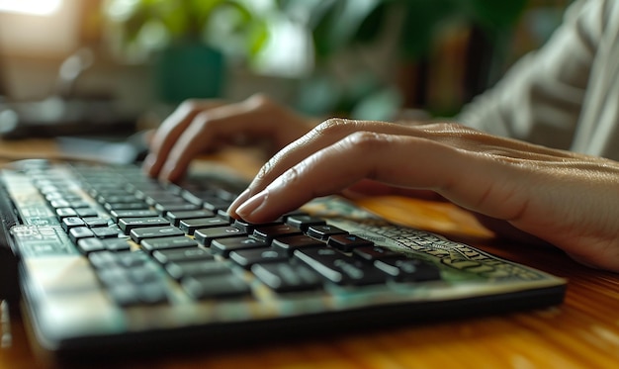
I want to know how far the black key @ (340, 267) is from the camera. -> 36.2 cm
